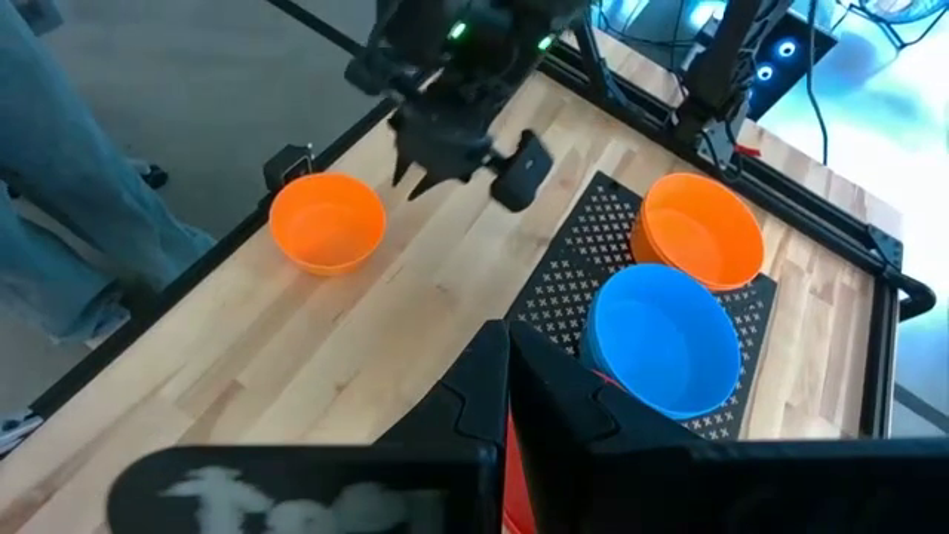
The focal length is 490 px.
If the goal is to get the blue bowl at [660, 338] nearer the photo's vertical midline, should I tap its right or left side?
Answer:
Right.
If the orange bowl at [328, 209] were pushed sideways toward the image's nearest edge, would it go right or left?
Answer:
Left.
